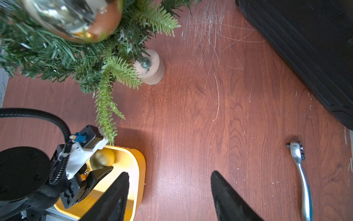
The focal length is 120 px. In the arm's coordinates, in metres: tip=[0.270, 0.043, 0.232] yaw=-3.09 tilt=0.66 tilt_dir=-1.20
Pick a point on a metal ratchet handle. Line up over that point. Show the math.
Metal ratchet handle: pixel (301, 172)
Spot straight below the gripper: (192, 145)
Offset right in the image ≈ 0.208 m
Offset up in the image ≈ -0.039 m
Image right, in the arm's axes = (cos(yaw), sin(yaw)) = (cos(-3.09), sin(-3.09)) = (-0.999, -0.052)
Image up, in the arm's axes = (-sin(yaw), cos(yaw)) = (0.052, -0.999)
Move = offset right · image right + offset up · image up = 0.208 · (-0.999, -0.052) + (-0.039) · (0.052, -0.999) = (-0.210, 0.028) m
Goal = tip + move = (0.270, 0.043) + (-0.210, 0.028) = (0.060, 0.071) m
Length of the move = √((-0.210)² + 0.028²) = 0.212 m
Lined up to begin with (within 0.02 m)? 0.212 ≥ 0.02, so no
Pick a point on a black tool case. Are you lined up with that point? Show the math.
Black tool case: pixel (305, 48)
Spot straight below the gripper: (192, 145)
Offset right in the image ≈ 0.204 m
Offset up in the image ≈ 0.167 m
Image right, in the arm's axes = (cos(yaw), sin(yaw)) = (cos(-3.09), sin(-3.09)) = (-0.999, -0.052)
Image up, in the arm's axes = (-sin(yaw), cos(yaw)) = (0.052, -0.999)
Move = offset right · image right + offset up · image up = 0.204 · (-0.999, -0.052) + 0.167 · (0.052, -0.999) = (-0.195, -0.177) m
Goal = tip + move = (0.270, 0.043) + (-0.195, -0.177) = (0.075, -0.134) m
Length of the move = √((-0.195)² + (-0.177)²) = 0.263 m
Lined up (within 0.02 m)? 0.263 ≥ 0.02, so no
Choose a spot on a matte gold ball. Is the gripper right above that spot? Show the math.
Matte gold ball: pixel (102, 157)
Spot straight below the gripper: (192, 145)
Offset right in the image ≈ -0.231 m
Offset up in the image ≈ -0.035 m
Image right, in the arm's axes = (cos(yaw), sin(yaw)) = (cos(-3.09), sin(-3.09)) = (-0.999, -0.052)
Image up, in the arm's axes = (-sin(yaw), cos(yaw)) = (0.052, -0.999)
Move = offset right · image right + offset up · image up = -0.231 · (-0.999, -0.052) + (-0.035) · (0.052, -0.999) = (0.229, 0.047) m
Goal = tip + move = (0.270, 0.043) + (0.229, 0.047) = (0.499, 0.090) m
Length of the move = √(0.229² + 0.047²) = 0.234 m
Lined up (within 0.02 m)? 0.234 ≥ 0.02, so no
